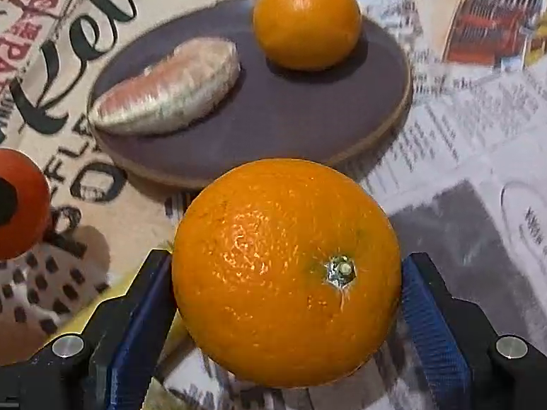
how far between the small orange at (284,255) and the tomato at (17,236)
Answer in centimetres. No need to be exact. about 12 cm
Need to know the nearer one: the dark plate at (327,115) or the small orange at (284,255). the small orange
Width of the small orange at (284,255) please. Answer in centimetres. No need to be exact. about 6 cm
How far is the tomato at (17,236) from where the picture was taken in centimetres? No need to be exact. about 15 cm
